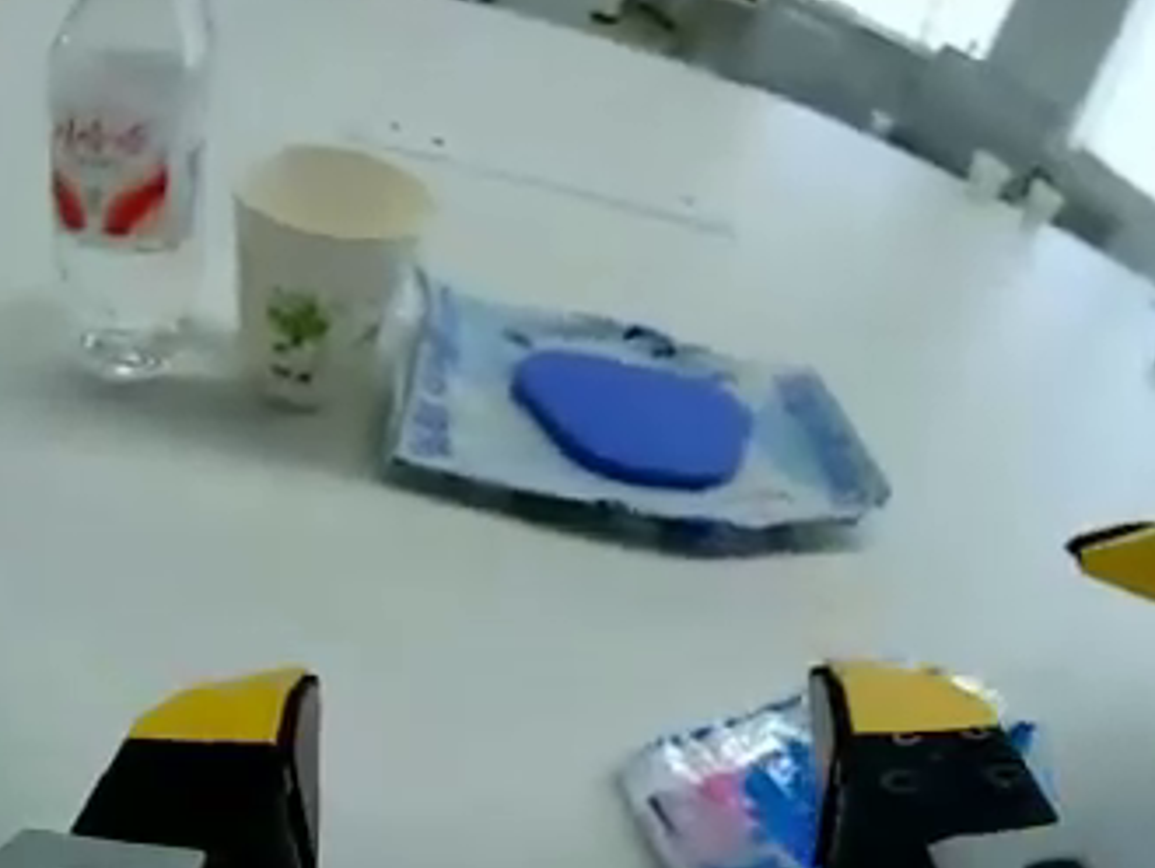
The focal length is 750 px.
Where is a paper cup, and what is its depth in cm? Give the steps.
Location: (369, 208)
Edges: (264, 391), (352, 152)
Apparent size = sqrt((352 - 264)^2 + (391 - 152)^2) = 255 px
Physical size: about 9.6 cm
Distance = focal length * physical size / apparent size = 750 * 9.6 / 255 = 28.2 cm
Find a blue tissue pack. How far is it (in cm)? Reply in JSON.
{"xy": [803, 477], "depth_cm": 31.5}
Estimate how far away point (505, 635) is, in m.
0.222
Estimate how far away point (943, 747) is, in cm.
7.8
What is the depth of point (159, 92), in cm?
19.2
